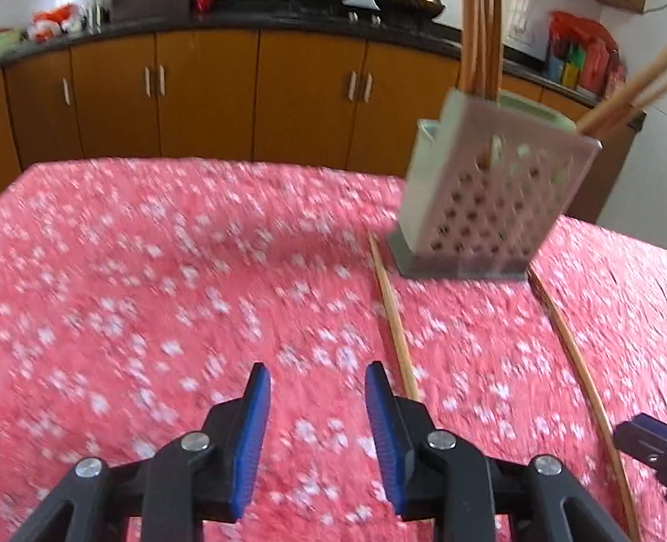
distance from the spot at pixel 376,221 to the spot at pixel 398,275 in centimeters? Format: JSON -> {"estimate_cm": 7.1}
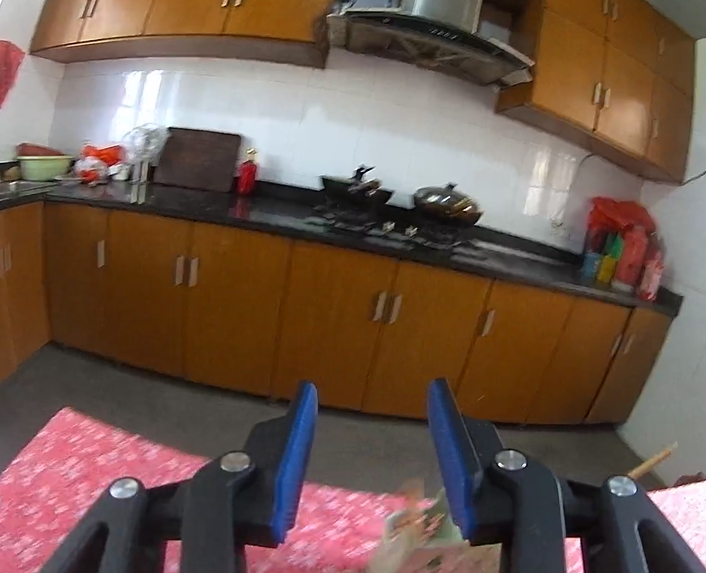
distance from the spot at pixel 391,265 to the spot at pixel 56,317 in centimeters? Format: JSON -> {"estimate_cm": 154.8}
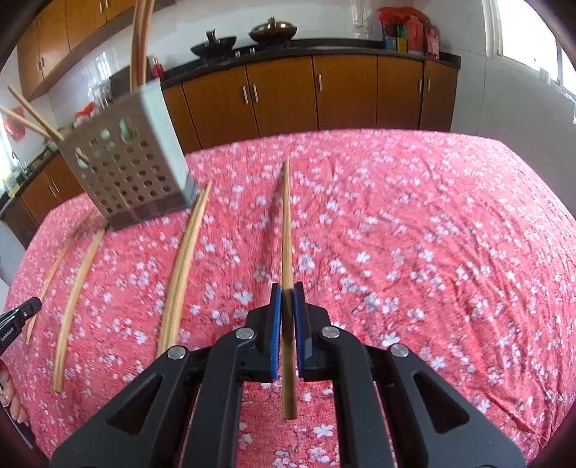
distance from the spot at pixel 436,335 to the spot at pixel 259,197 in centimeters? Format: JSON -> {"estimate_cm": 20.5}
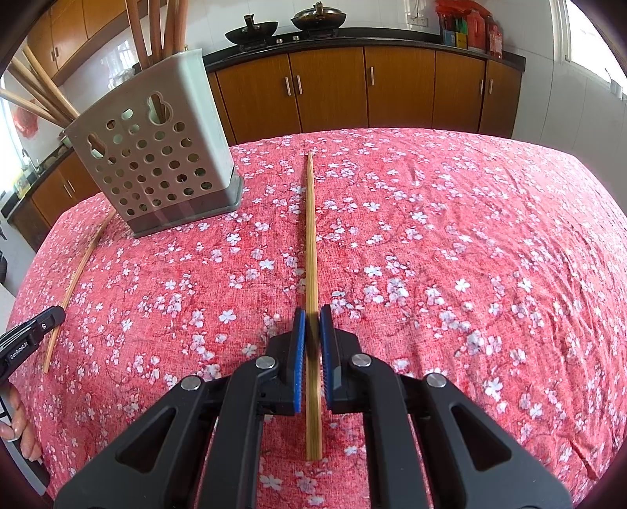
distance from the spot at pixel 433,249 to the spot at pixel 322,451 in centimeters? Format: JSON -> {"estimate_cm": 14.1}
